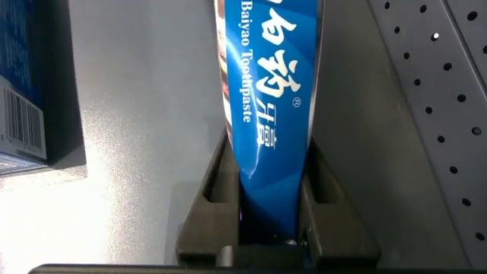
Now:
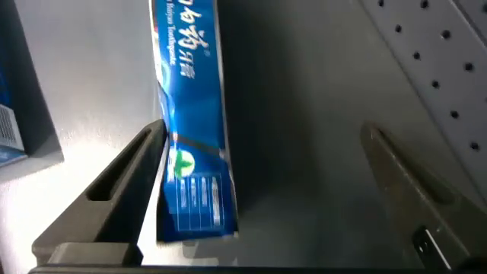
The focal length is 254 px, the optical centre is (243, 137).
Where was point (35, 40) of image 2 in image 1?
[80, 36]
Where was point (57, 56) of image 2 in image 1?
[101, 59]
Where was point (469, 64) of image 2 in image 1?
out of view
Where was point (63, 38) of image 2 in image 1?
[111, 40]
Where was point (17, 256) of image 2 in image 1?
out of view
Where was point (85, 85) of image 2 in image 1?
[125, 97]
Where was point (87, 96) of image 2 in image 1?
[126, 110]
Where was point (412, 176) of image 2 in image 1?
on the gripper
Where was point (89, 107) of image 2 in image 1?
[125, 123]
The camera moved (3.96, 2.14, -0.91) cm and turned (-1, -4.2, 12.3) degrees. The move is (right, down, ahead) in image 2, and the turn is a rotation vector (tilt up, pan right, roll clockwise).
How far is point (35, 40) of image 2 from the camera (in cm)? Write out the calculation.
Match in image 1: (80, 36)
Lens distortion: small
Without the rotation = (80, 36) rotated by (1, 4.2, -12.3) degrees = (87, 69)
Disparity in x = 87 - 35 = 52 px
Pixels from centre = 87 - 243 = -156 px
Depth = (focal length × move right - pixels from centre × move ahead) / disparity = (254 × 3.96 - (-156) × (-0.91)) / 52 = (1005.84 - 141.96) / 52 = 863.88 / 52 = 16.6 cm
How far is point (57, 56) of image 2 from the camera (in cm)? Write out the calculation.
Match in image 1: (101, 59)
Lens distortion: small
Without the rotation = (101, 59) rotated by (1, 4.2, -12.3) degrees = (111, 86)
Disparity in x = 111 - 57 = 54 px
Pixels from centre = 111 - 243 = -132 px
Depth = (focal length × move right - pixels from centre × move ahead) / disparity = (254 × 3.96 - (-132) × (-0.91)) / 54 = (1005.84 - 120.12) / 54 = 885.72 / 54 = 16.4 cm
